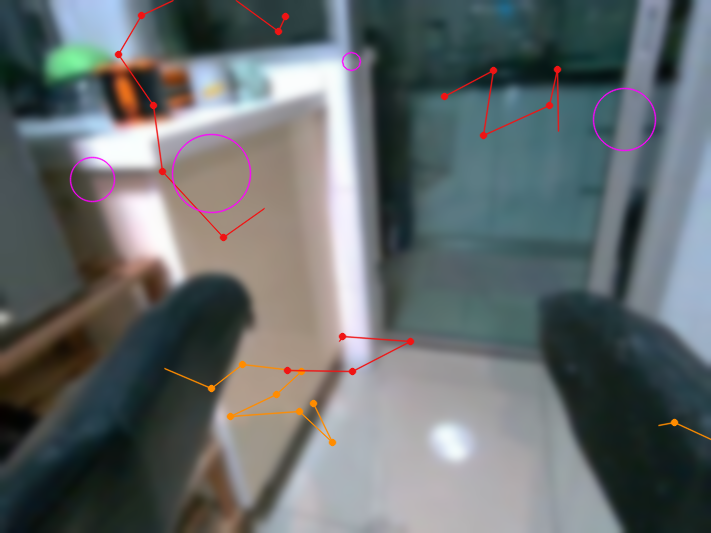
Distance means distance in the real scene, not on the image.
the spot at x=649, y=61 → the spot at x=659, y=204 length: 282 millimeters
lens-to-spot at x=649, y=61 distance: 865 millimeters
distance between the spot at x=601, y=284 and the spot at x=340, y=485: 760 millimeters
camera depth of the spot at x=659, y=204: 922 millimeters
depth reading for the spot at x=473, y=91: 1030 millimeters
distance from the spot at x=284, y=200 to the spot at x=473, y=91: 510 millimeters
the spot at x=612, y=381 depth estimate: 73 millimeters
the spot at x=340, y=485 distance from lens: 970 millimeters
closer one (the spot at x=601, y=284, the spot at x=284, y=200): the spot at x=284, y=200
